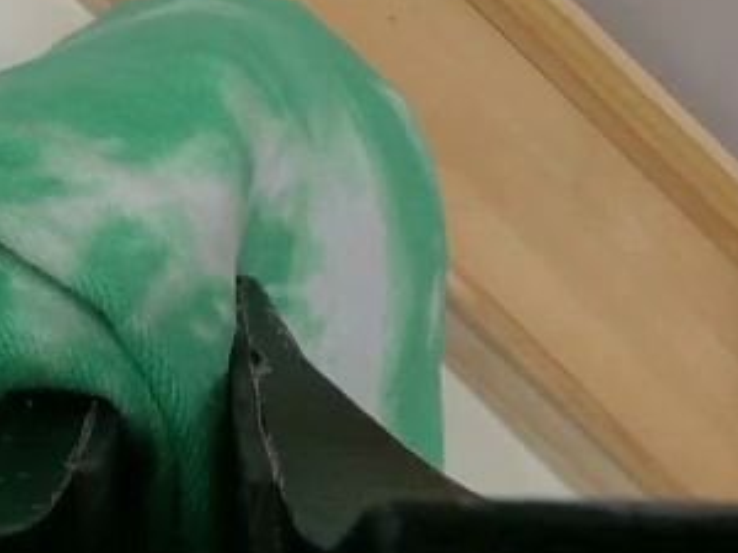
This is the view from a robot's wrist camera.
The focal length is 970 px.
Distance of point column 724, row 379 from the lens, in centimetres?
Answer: 64.2 cm
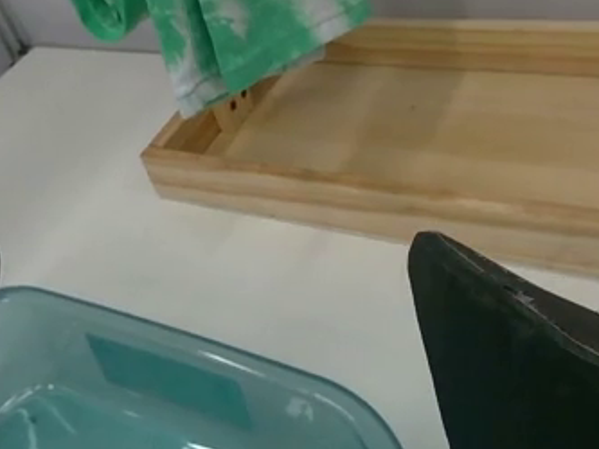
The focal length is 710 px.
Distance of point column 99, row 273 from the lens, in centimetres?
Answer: 60.2 cm
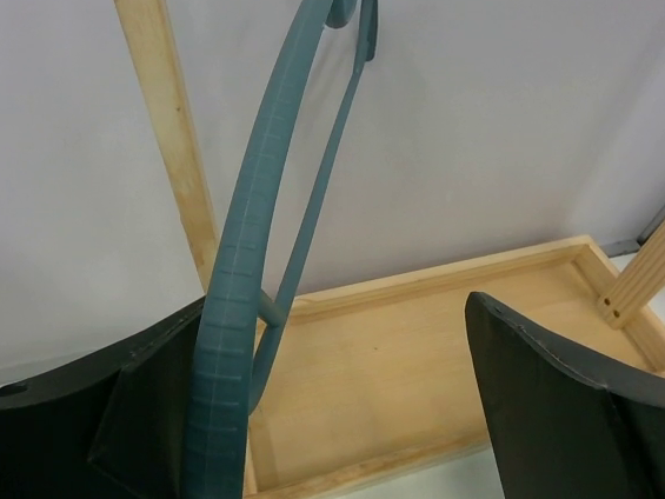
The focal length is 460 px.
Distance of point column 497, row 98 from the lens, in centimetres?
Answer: 47.3 cm
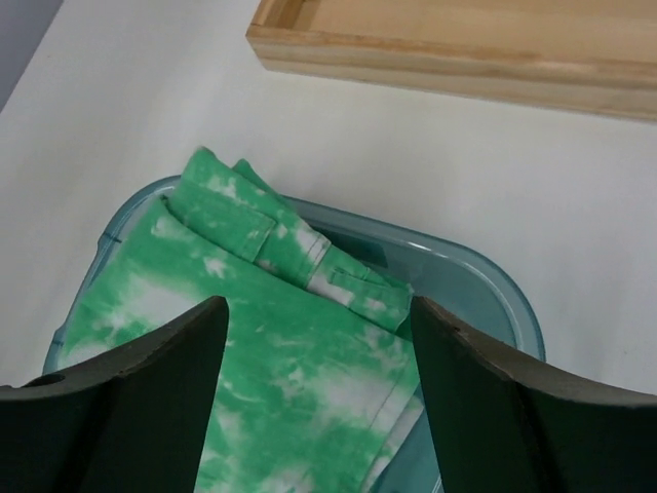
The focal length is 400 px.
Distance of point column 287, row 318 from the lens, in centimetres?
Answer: 29.6 cm
